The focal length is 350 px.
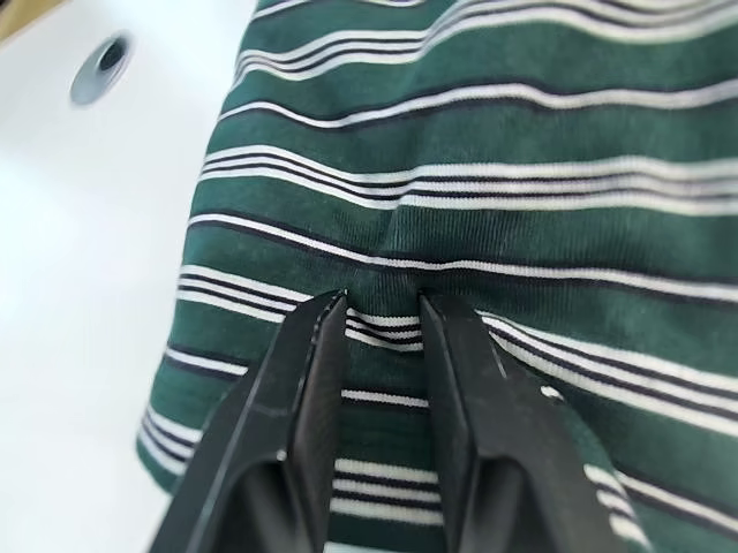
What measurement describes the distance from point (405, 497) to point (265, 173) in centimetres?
10.3

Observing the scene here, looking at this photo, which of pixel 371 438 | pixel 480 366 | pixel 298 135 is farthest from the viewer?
pixel 298 135

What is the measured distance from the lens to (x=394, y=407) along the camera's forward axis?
8.8 centimetres

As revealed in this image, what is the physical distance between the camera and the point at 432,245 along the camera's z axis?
0.307ft

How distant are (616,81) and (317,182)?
84mm

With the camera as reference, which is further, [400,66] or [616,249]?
[400,66]

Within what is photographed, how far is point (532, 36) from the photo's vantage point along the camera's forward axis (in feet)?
0.277

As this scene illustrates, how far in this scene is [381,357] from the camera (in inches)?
3.77

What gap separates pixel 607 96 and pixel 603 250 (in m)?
0.038

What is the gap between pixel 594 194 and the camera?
0.276 ft

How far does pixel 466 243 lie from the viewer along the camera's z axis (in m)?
0.091

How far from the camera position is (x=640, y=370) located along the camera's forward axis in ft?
0.251

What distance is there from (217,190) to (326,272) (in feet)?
0.162

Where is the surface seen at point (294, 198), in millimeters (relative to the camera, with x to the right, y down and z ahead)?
(-25, -30, 113)

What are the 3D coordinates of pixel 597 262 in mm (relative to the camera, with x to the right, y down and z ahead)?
(53, -7, 83)

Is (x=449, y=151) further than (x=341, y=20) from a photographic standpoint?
No

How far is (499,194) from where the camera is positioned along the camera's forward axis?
0.088m

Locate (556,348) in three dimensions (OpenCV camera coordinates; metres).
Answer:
(0.042, 0.013, 0.081)

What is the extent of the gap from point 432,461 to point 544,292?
4.8cm

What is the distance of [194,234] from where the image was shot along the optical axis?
0.114 metres

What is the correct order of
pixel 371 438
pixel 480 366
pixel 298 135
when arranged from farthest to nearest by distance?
pixel 298 135, pixel 371 438, pixel 480 366

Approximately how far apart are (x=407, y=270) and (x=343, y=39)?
3.54 inches

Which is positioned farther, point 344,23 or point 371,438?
point 344,23
